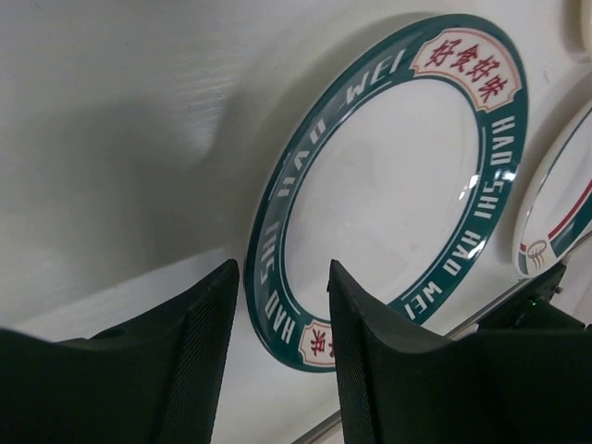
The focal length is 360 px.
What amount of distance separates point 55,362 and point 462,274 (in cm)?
26.7

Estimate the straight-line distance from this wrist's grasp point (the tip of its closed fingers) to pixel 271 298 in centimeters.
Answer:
2.6

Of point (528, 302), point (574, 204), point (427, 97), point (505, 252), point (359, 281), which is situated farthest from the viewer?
point (528, 302)

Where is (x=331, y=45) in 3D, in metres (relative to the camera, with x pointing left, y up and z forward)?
(-0.014, 0.071, 0.143)

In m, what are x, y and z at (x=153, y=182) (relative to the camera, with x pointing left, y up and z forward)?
(0.049, 0.015, 0.124)

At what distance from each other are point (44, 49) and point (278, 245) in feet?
0.341

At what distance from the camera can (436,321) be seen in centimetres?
33.4

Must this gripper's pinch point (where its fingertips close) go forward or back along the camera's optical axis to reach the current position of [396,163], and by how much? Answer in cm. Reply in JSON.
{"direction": "forward", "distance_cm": 4.2}

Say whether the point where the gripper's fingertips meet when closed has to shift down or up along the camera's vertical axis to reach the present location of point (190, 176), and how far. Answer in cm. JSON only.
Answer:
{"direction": "up", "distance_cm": 3.4}

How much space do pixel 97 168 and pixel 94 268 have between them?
0.038 m

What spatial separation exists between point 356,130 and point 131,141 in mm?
95

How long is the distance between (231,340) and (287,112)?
11.7cm

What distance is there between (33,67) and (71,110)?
0.013 meters

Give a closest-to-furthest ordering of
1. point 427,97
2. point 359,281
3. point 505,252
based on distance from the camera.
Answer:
1. point 427,97
2. point 359,281
3. point 505,252

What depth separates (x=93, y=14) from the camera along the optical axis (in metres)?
0.095

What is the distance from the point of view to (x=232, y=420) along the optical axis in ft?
0.724

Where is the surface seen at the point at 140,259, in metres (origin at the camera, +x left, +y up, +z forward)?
(0.059, -0.013, 0.137)

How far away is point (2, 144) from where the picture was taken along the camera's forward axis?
97 millimetres

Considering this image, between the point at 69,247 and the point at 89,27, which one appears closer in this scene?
the point at 89,27

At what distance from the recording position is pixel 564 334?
3.4 cm

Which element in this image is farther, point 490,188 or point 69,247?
point 490,188

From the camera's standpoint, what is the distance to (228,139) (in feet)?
0.441

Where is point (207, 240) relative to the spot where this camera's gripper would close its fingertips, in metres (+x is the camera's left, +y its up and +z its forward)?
(0.031, 0.010, 0.001)

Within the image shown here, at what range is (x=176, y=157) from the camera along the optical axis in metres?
0.125

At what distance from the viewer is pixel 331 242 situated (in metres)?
0.191

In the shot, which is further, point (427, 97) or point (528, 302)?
point (528, 302)

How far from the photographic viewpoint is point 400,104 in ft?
0.560
